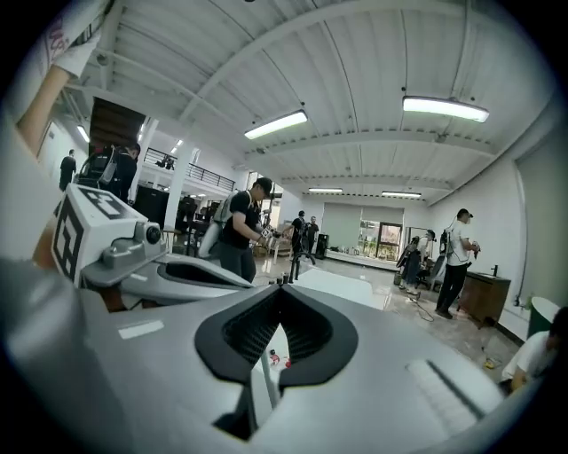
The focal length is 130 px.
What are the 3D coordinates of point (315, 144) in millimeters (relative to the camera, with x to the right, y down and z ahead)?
(610, -1541, 2280)

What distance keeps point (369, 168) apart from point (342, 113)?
1.88m

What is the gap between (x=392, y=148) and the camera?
1936 millimetres

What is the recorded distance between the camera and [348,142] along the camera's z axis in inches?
76.59

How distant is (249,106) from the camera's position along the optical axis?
1732 millimetres

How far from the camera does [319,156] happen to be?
291.9cm

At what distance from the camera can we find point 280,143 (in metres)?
2.69

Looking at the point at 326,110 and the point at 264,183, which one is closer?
the point at 264,183

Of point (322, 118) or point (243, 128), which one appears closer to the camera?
point (322, 118)

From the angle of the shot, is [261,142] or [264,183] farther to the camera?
[261,142]

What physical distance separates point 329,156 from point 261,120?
1714mm

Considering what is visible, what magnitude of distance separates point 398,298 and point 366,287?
187.4cm

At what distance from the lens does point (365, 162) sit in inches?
106.14

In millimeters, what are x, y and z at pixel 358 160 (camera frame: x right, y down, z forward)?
(1748, -1503, 2719)

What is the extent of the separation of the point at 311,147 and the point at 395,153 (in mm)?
1737

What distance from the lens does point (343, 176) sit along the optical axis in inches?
144.14

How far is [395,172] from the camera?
264.4 centimetres

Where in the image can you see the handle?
[264, 383]
